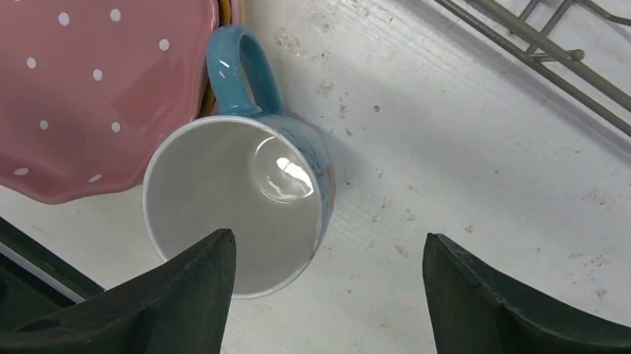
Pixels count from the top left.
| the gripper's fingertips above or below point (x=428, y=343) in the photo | above |
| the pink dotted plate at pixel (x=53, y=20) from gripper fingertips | 20.7 cm |
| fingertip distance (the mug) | 14.4 cm |
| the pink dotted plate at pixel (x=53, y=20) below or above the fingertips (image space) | above |
